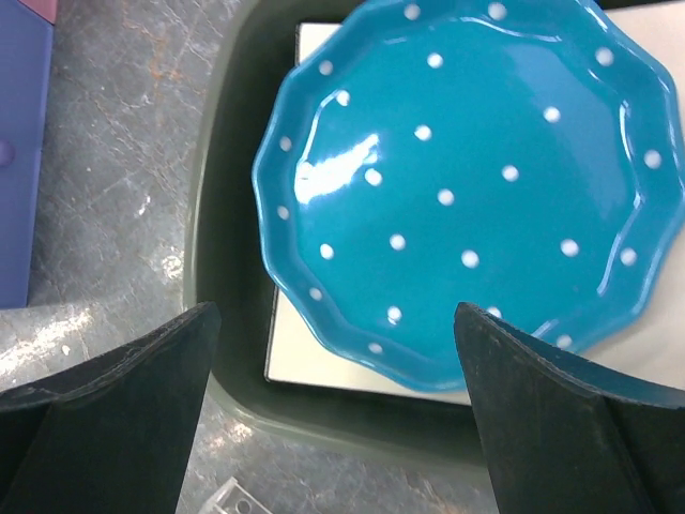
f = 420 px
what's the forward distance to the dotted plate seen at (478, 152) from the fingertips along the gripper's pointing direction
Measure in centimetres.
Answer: 9.3
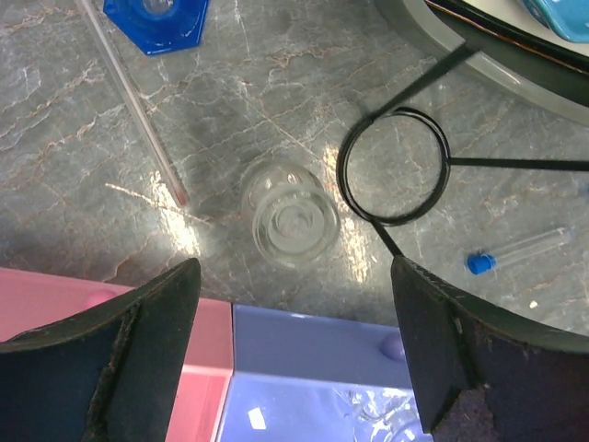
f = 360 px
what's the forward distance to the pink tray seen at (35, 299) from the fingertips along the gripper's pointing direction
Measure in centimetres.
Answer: 1.2
